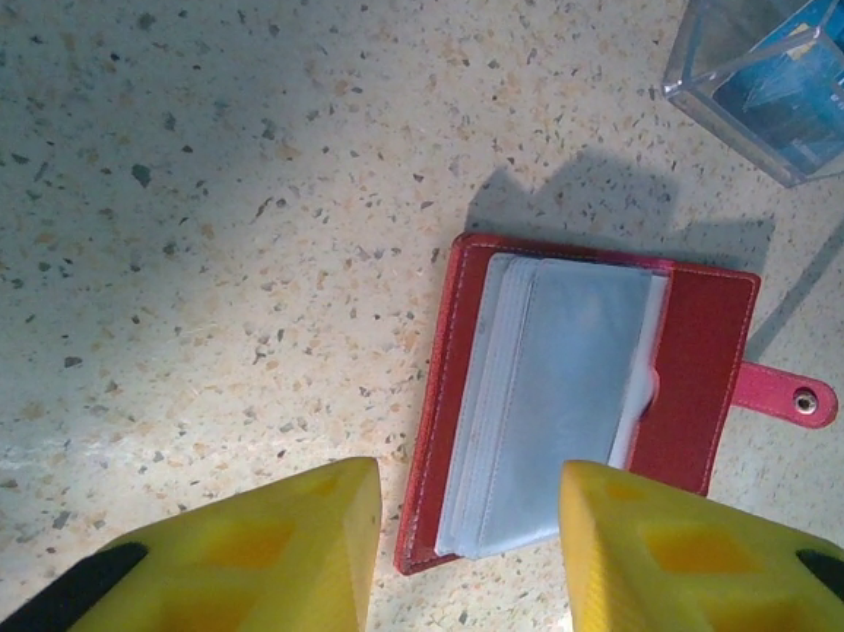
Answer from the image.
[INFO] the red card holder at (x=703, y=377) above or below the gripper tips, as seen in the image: above
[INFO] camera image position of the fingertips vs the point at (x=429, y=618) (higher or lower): higher
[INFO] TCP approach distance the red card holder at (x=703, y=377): 12.6 cm
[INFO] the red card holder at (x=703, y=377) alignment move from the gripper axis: 9.7 cm right, then 7.0 cm down
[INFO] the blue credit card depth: 20.1 cm
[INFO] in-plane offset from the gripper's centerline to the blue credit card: 11.0 cm right, then 3.9 cm up
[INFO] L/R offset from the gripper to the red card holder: 9.7 cm right
